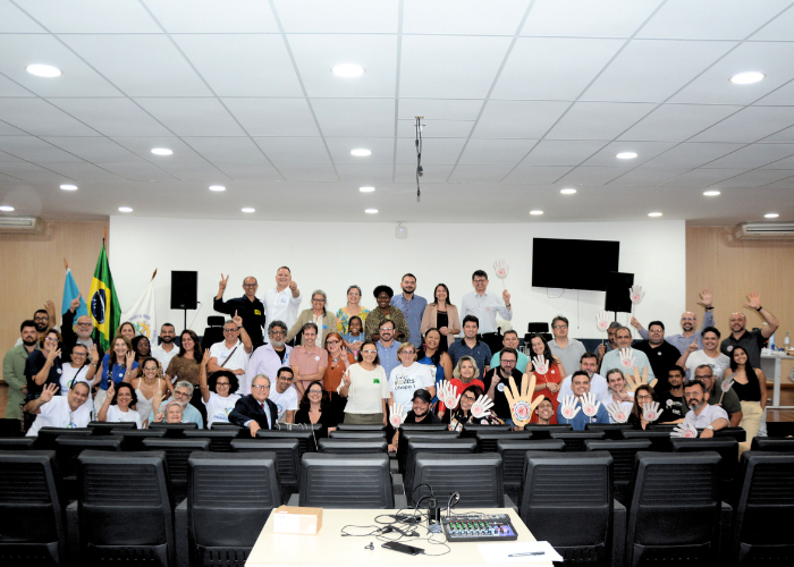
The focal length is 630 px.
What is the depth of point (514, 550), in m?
2.314
